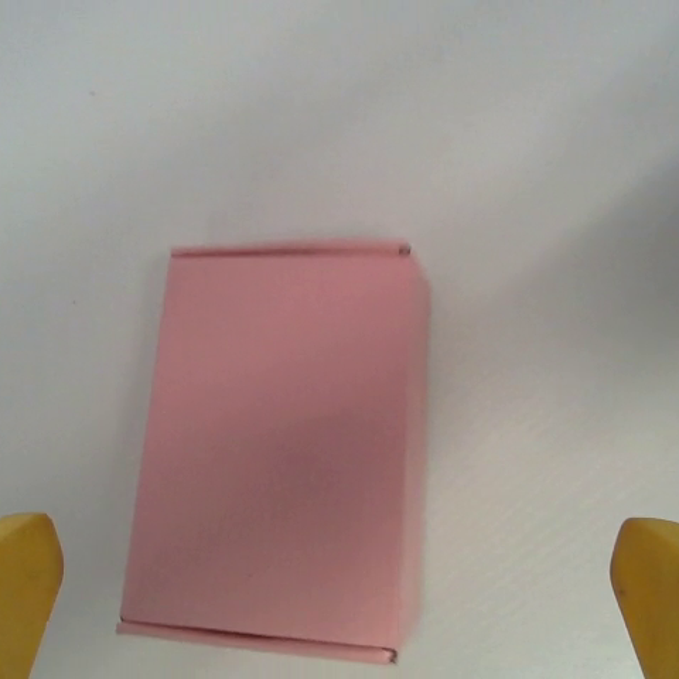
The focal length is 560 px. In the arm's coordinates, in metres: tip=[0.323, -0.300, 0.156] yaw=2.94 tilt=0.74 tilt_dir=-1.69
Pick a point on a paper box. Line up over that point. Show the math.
Paper box: pixel (285, 437)
Spot straight below the gripper: (373, 516)
Error right in the picture ≈ -0.029 m
Error up in the picture ≈ 0.028 m
Picture right, in the arm's axes = (cos(yaw), sin(yaw)) = (cos(2.94), sin(2.94)) = (-0.980, 0.200)
Picture up, in the arm's axes = (-sin(yaw), cos(yaw)) = (-0.200, -0.980)
Move = error right × picture right + error up × picture up = -0.029 × (-0.980, 0.200) + 0.028 × (-0.200, -0.980) = (0.023, -0.033) m
Goal = tip + move = (0.323, -0.300) + (0.023, -0.033) = (0.346, -0.333) m
Distance to move = √(0.023² + (-0.033)²) = 0.040 m
Already lined up (within 0.02 m)? 0.040 ≥ 0.02, so no
